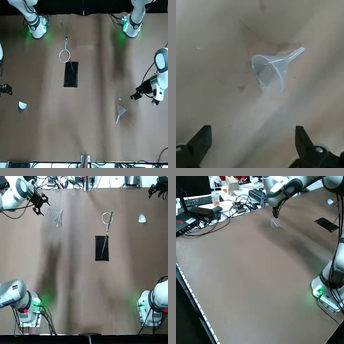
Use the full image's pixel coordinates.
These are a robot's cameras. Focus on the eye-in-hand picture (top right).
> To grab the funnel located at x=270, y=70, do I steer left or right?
right
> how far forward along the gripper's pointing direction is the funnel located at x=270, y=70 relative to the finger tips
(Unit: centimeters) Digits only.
19.3
